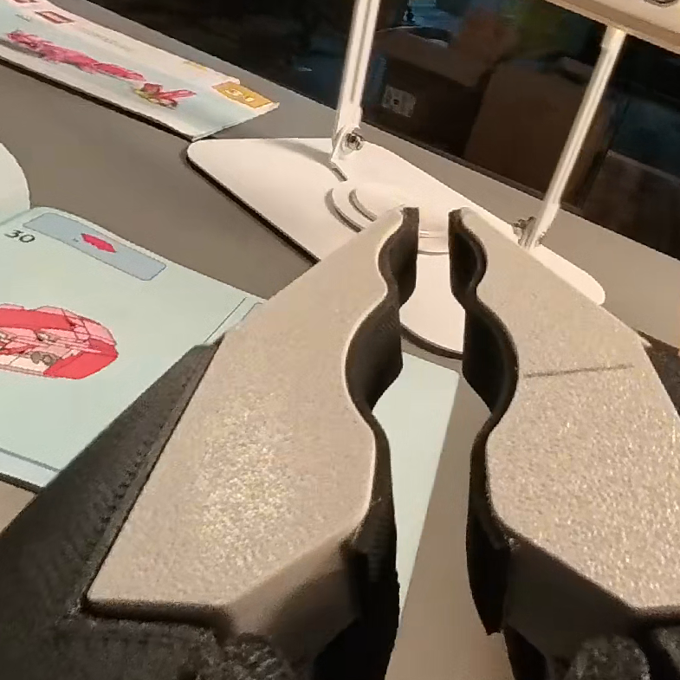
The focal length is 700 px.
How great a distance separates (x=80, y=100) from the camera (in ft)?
1.416

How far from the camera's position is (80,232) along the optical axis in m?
0.303

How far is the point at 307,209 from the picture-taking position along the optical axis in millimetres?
380

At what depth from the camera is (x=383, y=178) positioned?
44.8cm

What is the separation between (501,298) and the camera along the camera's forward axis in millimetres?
103
